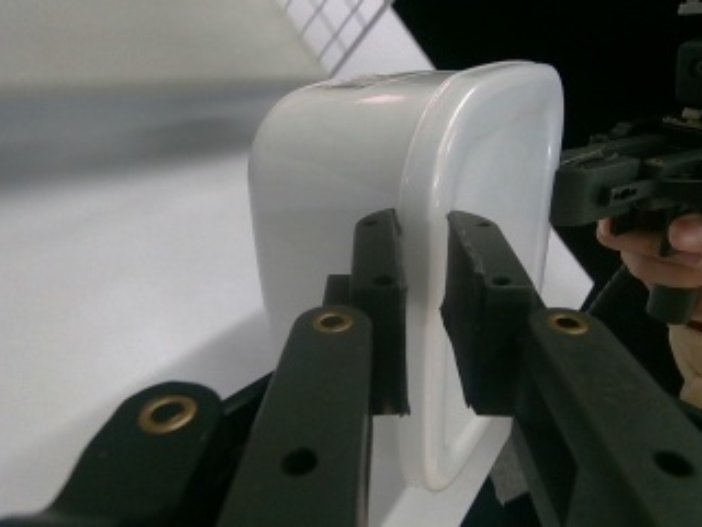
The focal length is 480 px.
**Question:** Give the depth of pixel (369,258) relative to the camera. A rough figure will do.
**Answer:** 9 cm

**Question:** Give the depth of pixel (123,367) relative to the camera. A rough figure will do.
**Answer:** 20 cm

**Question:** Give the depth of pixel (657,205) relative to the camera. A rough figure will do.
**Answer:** 19 cm

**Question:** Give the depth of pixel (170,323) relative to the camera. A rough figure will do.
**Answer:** 22 cm

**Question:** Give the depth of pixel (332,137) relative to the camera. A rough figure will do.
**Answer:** 15 cm

